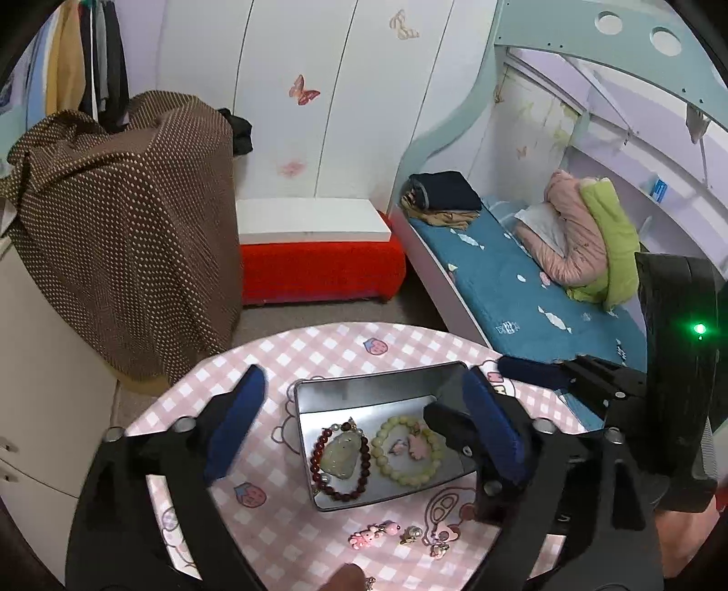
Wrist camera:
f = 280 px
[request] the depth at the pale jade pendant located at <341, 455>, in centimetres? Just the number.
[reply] 20.4
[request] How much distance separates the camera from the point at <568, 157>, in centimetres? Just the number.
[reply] 132.7
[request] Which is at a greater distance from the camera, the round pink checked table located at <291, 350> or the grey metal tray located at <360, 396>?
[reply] round pink checked table
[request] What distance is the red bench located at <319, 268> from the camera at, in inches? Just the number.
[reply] 42.6
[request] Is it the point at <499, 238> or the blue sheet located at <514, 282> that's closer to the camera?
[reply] blue sheet located at <514, 282>
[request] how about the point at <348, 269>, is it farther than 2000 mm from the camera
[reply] No.
